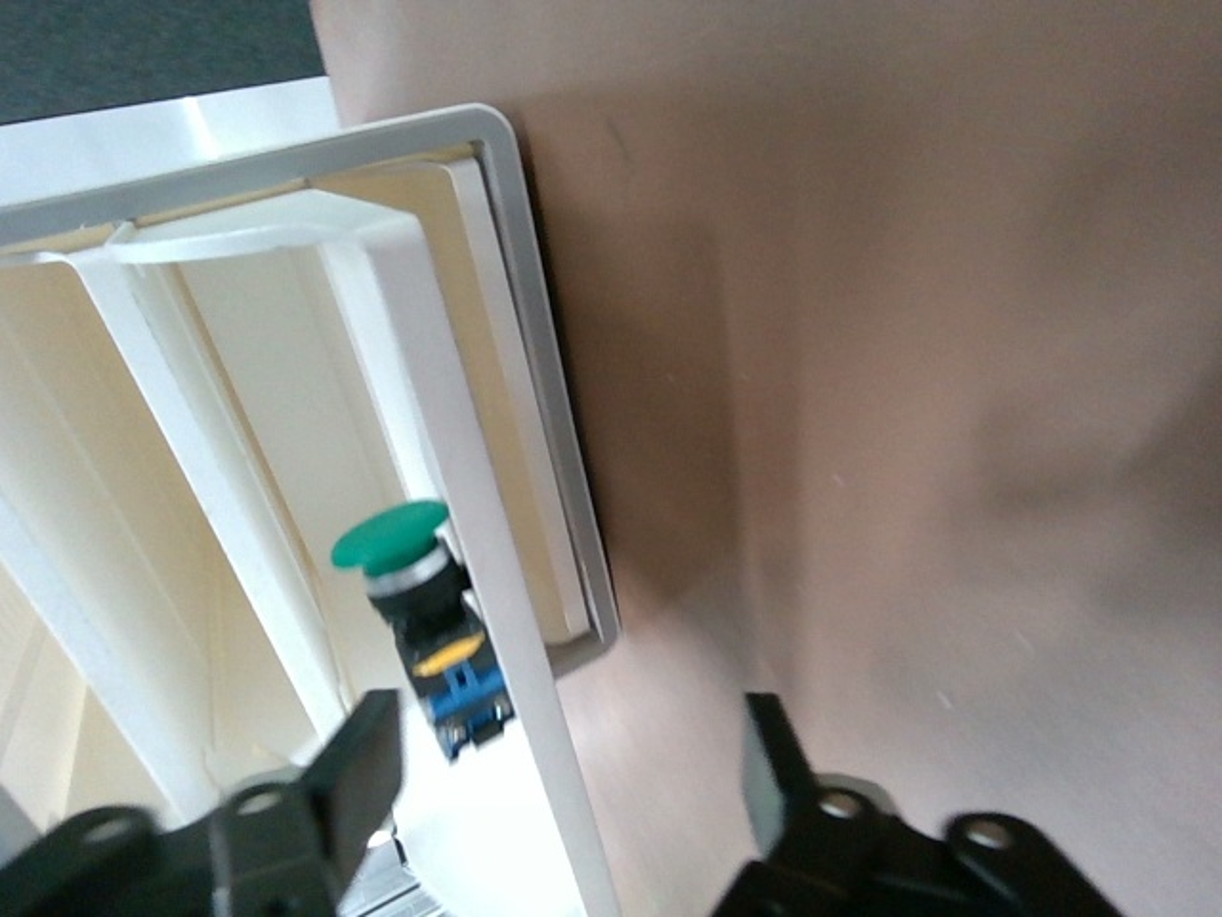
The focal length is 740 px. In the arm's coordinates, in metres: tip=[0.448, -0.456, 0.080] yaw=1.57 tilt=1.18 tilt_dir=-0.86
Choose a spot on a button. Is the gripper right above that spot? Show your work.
Button: pixel (413, 583)
Where the gripper would land: (860, 592)
Offset right in the picture ≈ -0.092 m
Offset up in the picture ≈ -0.033 m
Picture right, in the arm's axes = (cos(yaw), sin(yaw)) = (cos(1.57), sin(1.57)) = (0.001, 1.000)
Picture up, in the arm's axes = (-sin(yaw), cos(yaw)) = (-1.000, 0.001)
Move = offset right * picture right + offset up * picture up = -0.092 * (0.001, 1.000) + (-0.033) * (-1.000, 0.001) = (0.033, -0.092) m
Goal = tip + move = (0.448, -0.456) + (0.033, -0.092) = (0.481, -0.548) m
Distance to move = sqrt(0.033^2 + (-0.092)^2) = 0.098 m
Lined up (within 0.02 m)? 0.098 >= 0.02, so no
